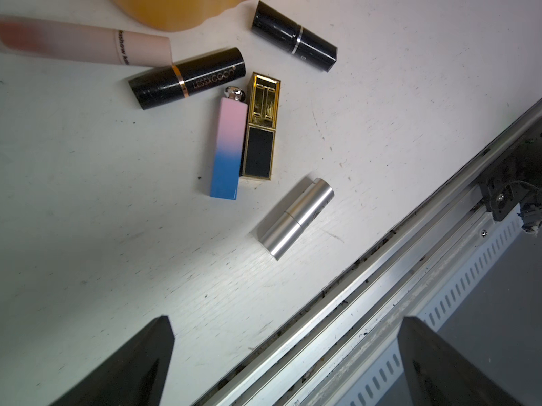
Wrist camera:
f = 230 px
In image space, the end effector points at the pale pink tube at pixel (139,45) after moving up.
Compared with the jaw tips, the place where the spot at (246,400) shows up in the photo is lower.
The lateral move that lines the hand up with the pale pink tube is 4 inches to the left.
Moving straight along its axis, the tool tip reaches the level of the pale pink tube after 4 inches.
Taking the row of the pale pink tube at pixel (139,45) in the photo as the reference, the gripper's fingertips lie below it.
